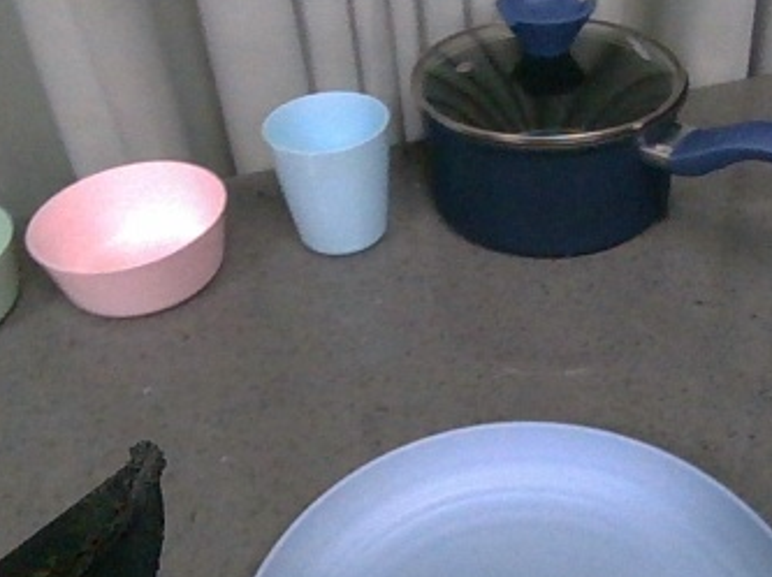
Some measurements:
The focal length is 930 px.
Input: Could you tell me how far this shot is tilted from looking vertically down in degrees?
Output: 52°.
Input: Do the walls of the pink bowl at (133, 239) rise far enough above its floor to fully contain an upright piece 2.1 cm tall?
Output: Yes.
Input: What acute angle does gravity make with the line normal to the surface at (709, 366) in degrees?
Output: 0°.
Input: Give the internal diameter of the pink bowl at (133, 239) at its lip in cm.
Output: 11.0 cm.
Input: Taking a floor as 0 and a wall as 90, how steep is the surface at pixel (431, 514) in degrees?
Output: 22°.
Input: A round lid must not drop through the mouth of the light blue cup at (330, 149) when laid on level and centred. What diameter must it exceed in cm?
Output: 7.5 cm.
